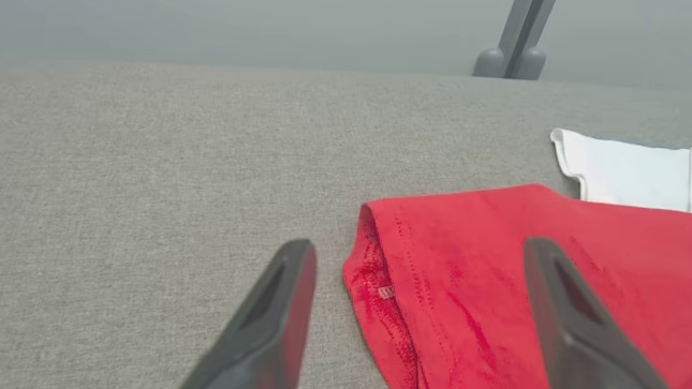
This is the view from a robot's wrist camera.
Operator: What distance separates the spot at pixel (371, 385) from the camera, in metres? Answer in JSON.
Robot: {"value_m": 0.253}
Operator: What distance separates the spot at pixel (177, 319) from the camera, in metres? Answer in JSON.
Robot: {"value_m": 0.272}
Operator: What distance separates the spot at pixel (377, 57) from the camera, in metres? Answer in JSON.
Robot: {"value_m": 0.753}
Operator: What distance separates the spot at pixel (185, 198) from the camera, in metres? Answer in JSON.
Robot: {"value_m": 0.326}
